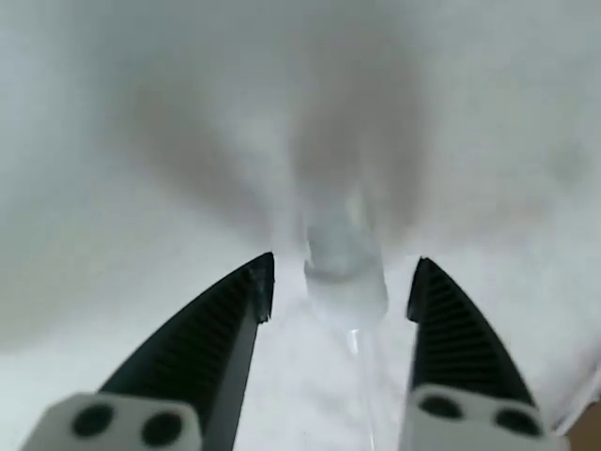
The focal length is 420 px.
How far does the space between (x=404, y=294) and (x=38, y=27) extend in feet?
0.43

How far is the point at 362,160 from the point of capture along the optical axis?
12.4 cm

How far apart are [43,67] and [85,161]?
26 millimetres

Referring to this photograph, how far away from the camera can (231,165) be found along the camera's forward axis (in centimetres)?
12.3

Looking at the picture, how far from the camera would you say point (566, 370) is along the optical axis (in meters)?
0.16

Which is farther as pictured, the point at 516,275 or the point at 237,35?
the point at 516,275

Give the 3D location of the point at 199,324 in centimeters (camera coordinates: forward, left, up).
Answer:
(10.1, 2.6, -2.4)

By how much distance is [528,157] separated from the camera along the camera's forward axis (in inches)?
5.02

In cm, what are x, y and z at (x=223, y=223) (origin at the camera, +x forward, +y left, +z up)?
(13.1, 2.7, 0.1)

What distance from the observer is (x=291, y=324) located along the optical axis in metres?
0.14

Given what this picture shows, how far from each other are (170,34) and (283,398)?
0.12m

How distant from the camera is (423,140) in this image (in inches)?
4.80

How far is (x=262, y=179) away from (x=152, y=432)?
0.07 meters

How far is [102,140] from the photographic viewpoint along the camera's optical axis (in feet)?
0.39

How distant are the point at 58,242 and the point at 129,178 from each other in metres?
0.03

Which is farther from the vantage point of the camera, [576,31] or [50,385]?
[50,385]

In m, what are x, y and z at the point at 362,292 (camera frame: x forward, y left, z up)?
(0.131, -0.016, -0.021)

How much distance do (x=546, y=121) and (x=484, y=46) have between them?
1.19 inches

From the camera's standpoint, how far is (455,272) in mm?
143

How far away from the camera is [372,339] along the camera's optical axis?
0.15 m
